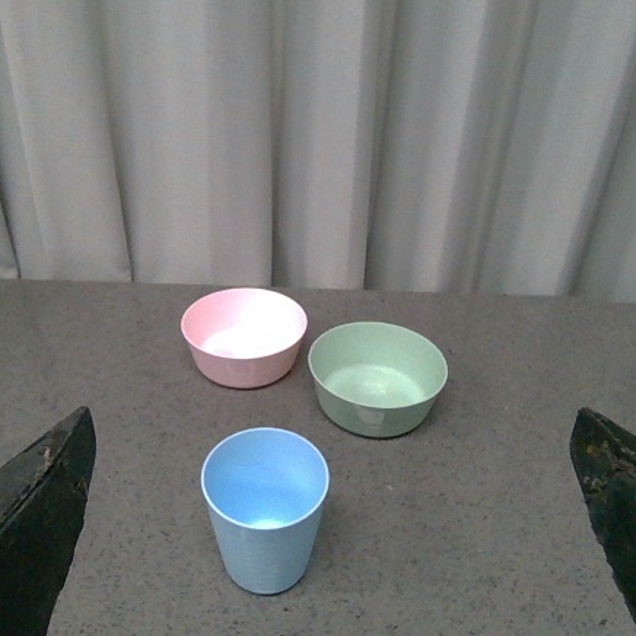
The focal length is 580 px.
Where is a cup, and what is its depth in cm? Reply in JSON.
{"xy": [264, 476], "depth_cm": 39.4}
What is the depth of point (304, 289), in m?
0.703
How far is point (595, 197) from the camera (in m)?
0.644
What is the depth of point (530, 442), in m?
0.481
